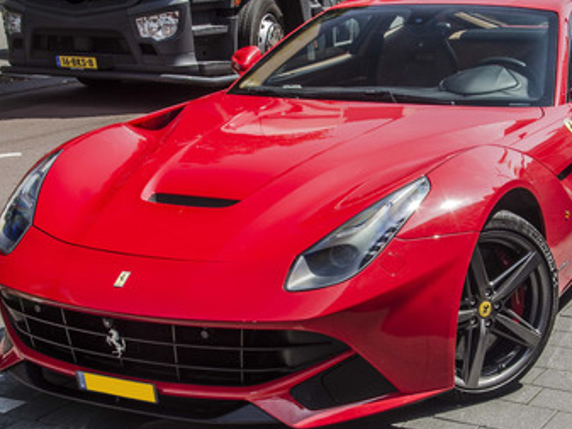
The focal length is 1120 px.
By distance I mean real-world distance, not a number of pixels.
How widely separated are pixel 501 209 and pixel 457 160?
29 centimetres

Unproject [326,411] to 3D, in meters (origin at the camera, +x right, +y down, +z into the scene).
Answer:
(0.13, 0.65, 3.65)

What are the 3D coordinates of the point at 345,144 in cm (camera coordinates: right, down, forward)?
(23, -27, 433)

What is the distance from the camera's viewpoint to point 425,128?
449cm

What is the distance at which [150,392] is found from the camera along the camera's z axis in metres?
3.70

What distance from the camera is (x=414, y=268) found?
3.70 meters

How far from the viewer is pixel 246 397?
361 centimetres

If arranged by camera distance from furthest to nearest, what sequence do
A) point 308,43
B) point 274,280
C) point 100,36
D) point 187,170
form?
point 100,36
point 308,43
point 187,170
point 274,280

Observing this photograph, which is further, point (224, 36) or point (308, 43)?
point (224, 36)

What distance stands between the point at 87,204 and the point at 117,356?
68 centimetres

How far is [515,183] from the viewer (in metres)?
4.23

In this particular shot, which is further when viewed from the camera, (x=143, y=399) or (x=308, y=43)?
(x=308, y=43)

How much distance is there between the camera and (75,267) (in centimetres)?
387

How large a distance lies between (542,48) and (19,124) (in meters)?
7.57

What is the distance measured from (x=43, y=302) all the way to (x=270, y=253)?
804 millimetres

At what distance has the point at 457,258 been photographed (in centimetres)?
382

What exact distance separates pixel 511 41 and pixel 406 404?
2.04 metres

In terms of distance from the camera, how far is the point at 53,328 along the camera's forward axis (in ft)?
12.9

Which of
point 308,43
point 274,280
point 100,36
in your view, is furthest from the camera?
point 100,36

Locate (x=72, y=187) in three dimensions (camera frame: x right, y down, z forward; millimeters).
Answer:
(-807, -102, 4325)

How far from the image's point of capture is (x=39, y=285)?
3877mm

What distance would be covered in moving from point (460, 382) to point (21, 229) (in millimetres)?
1714
